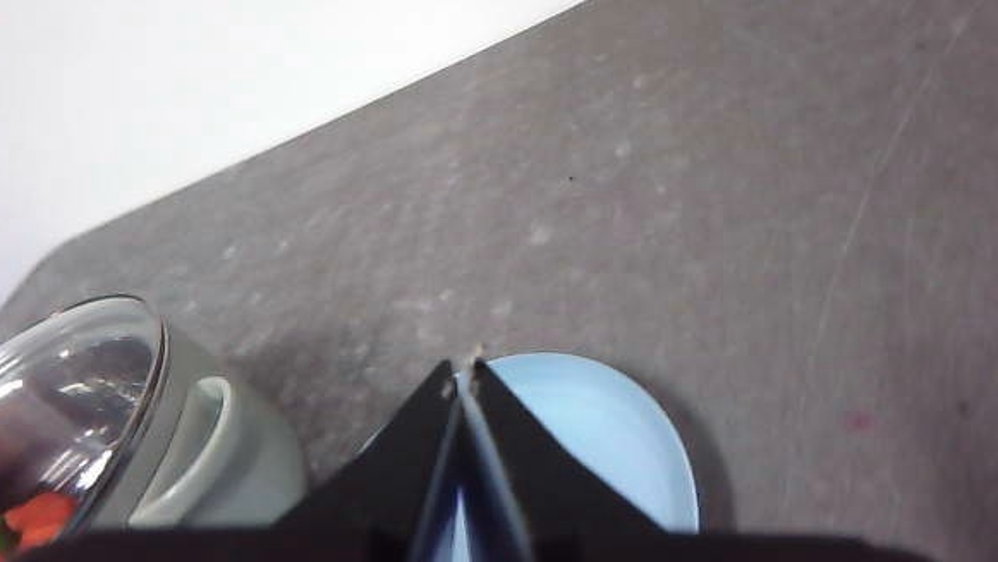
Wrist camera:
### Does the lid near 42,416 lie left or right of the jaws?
left

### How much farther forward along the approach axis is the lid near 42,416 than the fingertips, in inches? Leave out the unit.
10.6

